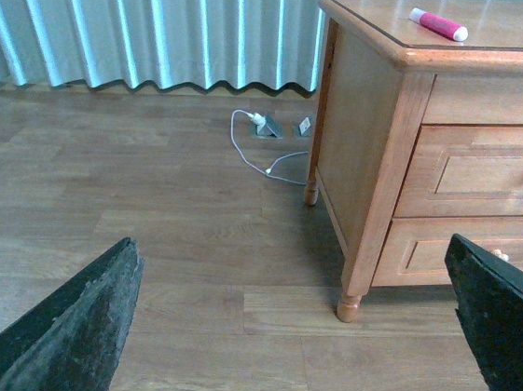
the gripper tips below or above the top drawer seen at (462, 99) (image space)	Below.
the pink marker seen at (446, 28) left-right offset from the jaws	Right 8.4 in.
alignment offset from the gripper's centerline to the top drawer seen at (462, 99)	Right 9.3 in, down 2.6 in.
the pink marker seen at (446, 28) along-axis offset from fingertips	14.8 in.
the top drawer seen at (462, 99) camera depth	16.9 in.
